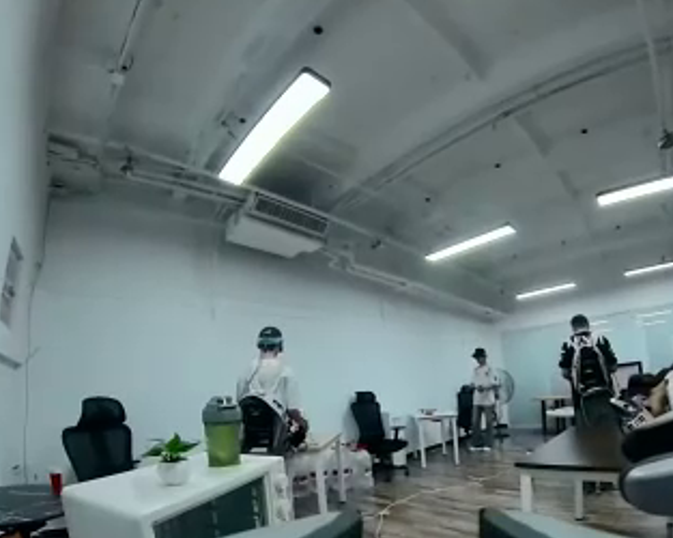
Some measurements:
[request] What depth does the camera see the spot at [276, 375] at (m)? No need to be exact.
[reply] 2.27 meters.
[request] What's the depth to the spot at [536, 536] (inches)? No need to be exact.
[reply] 2 inches.
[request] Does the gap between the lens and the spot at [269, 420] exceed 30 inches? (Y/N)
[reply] Y.
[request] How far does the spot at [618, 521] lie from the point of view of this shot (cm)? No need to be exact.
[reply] 129 centimeters.
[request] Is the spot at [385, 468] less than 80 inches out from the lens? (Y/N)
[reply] N.
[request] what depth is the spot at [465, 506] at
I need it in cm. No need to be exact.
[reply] 225 centimeters.
